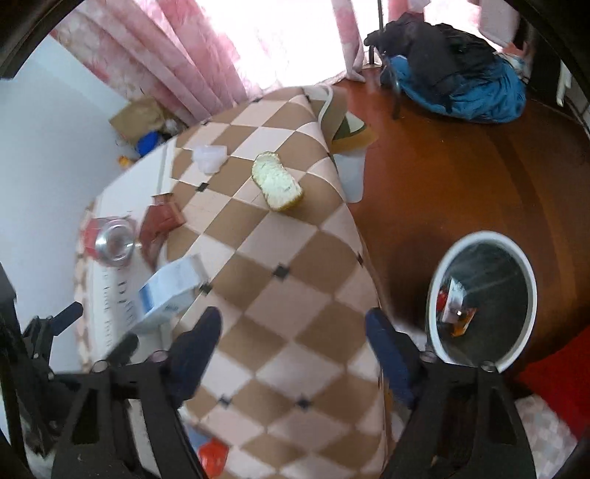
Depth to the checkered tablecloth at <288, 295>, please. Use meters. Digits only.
0.195
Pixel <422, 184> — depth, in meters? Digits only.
0.595
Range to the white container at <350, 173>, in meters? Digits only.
0.508
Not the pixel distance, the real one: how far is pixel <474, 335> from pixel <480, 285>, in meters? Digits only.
0.124
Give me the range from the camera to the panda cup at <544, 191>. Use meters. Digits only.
Not visible
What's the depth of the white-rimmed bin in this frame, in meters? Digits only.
0.407
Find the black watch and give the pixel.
Not in this picture
